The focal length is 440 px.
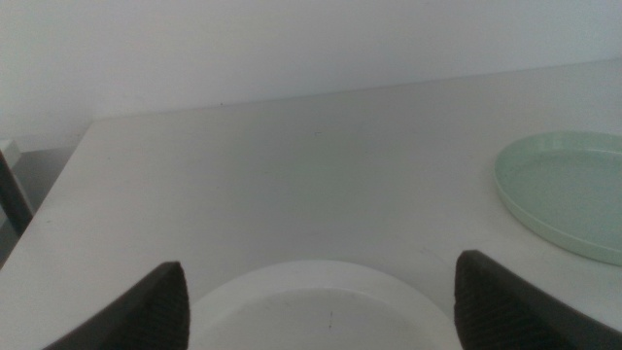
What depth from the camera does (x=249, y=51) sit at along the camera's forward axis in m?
0.603

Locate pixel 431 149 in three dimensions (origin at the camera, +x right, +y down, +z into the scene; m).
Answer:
(0.136, -0.029, 0.498)

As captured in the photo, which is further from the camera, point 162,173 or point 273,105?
point 273,105

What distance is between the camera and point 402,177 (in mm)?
452

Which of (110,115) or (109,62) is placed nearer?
(109,62)

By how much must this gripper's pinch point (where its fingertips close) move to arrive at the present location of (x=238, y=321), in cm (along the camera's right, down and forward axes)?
(-5.3, 6.9, 18.3)

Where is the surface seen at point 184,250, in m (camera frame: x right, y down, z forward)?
(-0.108, 0.064, 0.376)

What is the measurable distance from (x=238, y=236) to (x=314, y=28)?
337 mm

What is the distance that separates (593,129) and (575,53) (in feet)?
0.702

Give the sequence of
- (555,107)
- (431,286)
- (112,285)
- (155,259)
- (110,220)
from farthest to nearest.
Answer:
(555,107) > (110,220) > (155,259) > (112,285) > (431,286)

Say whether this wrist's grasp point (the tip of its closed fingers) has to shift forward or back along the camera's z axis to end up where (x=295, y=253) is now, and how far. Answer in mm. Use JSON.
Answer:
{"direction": "forward", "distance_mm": 243}

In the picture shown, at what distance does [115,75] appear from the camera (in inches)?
23.36

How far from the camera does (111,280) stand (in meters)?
0.351

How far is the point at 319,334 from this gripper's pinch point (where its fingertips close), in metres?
0.185

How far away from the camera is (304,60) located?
0.621 meters

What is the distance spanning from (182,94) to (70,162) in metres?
0.172

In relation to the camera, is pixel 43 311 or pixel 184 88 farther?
pixel 184 88

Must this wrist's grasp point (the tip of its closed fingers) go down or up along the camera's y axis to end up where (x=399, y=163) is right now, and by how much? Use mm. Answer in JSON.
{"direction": "up", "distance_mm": 43}

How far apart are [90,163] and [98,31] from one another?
17.3 cm

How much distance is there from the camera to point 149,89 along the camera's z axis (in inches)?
24.05

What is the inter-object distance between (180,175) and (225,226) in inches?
4.52

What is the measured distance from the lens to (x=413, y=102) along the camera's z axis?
2.009 feet

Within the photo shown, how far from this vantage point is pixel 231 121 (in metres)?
0.599

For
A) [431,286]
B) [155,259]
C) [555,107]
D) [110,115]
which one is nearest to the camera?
[431,286]

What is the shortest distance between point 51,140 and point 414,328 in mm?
571

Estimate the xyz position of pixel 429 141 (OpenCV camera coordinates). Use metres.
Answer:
(0.138, -0.039, 0.514)

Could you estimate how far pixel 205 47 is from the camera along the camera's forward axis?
23.25 inches
